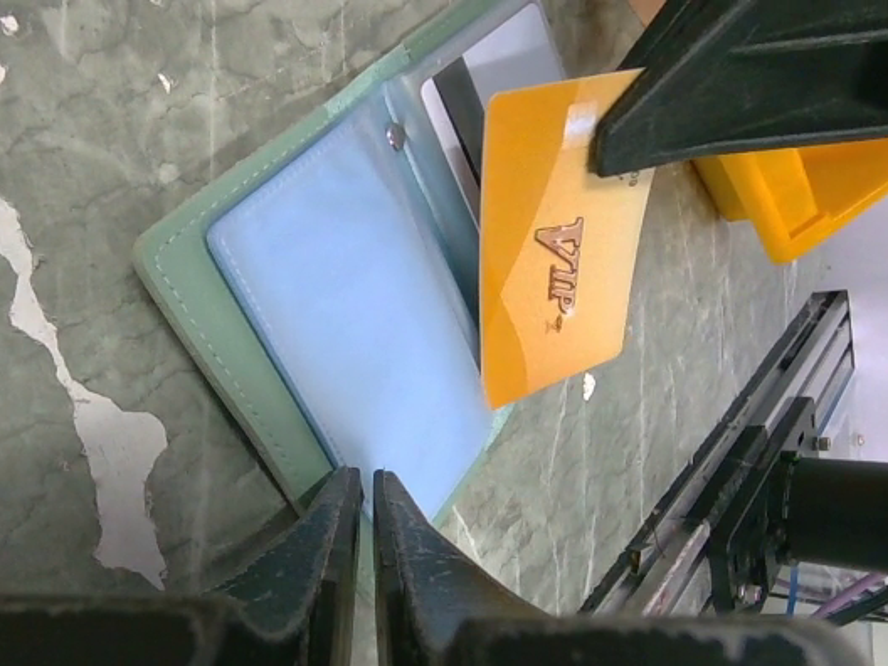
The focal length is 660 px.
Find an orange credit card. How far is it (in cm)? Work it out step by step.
Location: (562, 226)
Edges: (562, 379), (568, 81)
Apparent span = √((568 - 562)² + (379 - 81)²) = 298 px
Physical span ≈ 8.1 cm
Distance from the camera = focal length × physical span / apparent span = 660 × 8.1 / 298 = 17.9 cm
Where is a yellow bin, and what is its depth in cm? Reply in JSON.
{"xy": [801, 194], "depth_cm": 29.8}
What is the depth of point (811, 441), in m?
0.449
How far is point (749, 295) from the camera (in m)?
0.383
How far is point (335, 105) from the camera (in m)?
0.146
